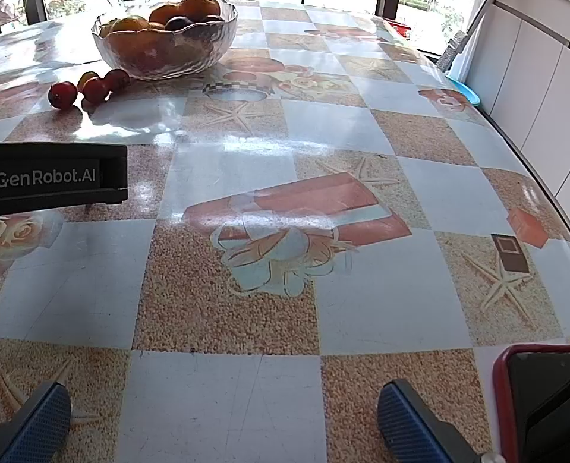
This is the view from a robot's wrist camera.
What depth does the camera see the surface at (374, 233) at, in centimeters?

16.7

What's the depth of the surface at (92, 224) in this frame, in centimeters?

15.1

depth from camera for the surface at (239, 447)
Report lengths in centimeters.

9.6

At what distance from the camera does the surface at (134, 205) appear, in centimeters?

16.2

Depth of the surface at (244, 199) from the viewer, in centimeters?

17.3

